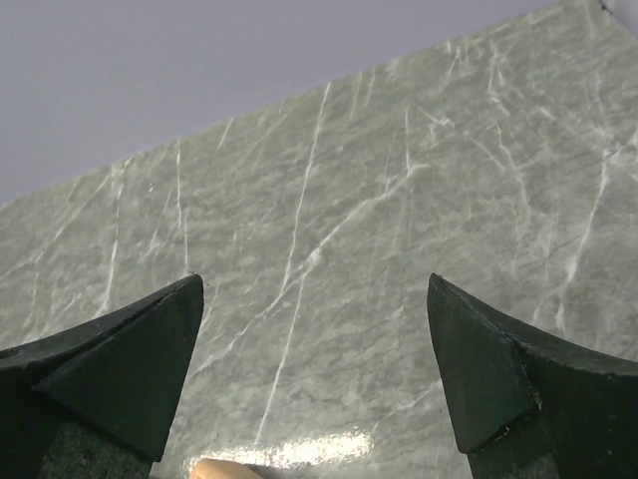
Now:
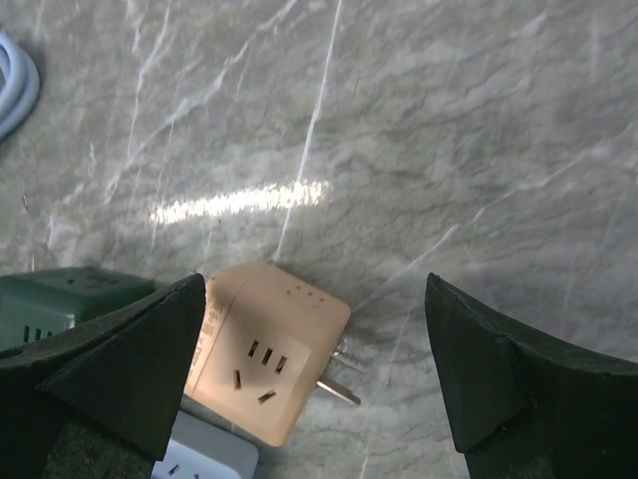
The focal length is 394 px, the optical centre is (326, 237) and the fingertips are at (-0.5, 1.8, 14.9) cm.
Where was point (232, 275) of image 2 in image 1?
[219, 464]
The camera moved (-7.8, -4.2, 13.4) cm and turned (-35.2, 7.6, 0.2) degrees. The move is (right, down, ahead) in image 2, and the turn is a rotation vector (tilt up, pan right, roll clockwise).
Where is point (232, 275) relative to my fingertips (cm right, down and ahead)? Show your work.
Match in image 1: (219, 464)
Lens distortion: small
Without the rotation = (219, 464) rotated by (35.2, -7.6, -0.2) degrees = (178, 204)
Disparity in y = 204 - 275 = -71 px
Pixels from centre = 204 - 237 = -33 px
Depth = (focal length * move down - pixels from centre * move ahead) / disparity = (394 * (-4.2) - (-33) * 13.4) / (-71) = (-1654.8 - (-442.2)) / (-71) = -1212.6 / (-71) = 17.1 cm
Right of the camera = (x - centre x) * depth / focal length = (232 - 326) * 17.1 / 394 = -4.1 cm
Down from the camera = (y - centre y) * depth / focal length = (275 - 237) * 17.1 / 394 = 1.6 cm
From the fingertips = (right, down, depth) - fingertips = (-4.1, 1.6, 17.1) - (-0.5, 1.8, 14.9) = (-3.6, -0.2, 2.2) cm
Between the fingers? maybe
